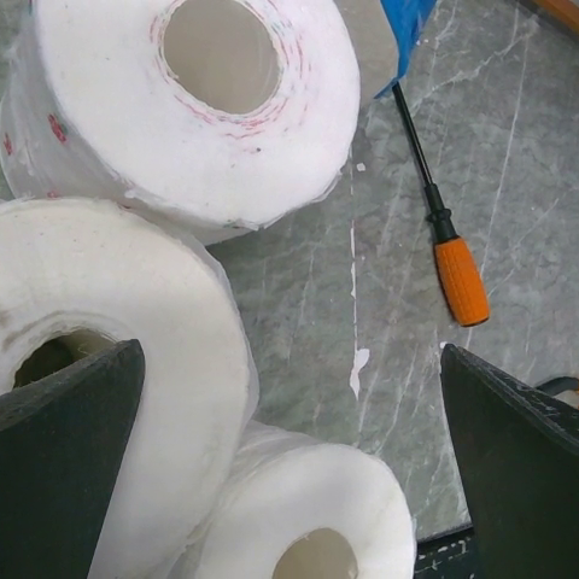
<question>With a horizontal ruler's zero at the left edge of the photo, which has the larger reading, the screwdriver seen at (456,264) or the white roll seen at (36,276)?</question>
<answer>The screwdriver</answer>
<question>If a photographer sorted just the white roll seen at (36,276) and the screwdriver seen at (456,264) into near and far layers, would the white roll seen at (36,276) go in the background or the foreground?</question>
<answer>The foreground</answer>
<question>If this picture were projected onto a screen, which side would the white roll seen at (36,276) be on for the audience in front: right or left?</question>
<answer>Left</answer>
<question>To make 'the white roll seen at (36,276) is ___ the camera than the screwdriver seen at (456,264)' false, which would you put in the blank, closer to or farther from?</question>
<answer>Farther from</answer>
